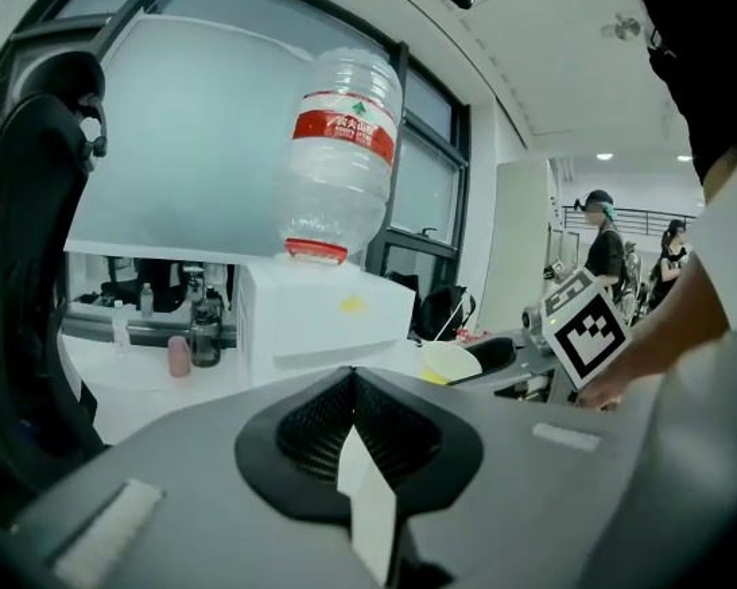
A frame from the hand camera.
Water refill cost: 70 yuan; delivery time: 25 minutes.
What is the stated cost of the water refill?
The stated cost of the water refill is 70 yuan.

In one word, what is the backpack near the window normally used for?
Carrying

Please compare the cup near [452, 361] and point [519, 372] and say which is nearer to the camera.
point [519, 372]

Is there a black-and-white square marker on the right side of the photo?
Yes, there is.

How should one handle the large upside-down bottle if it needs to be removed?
Grip it firmly with both hands and turn it upright promptly to limit spillage.

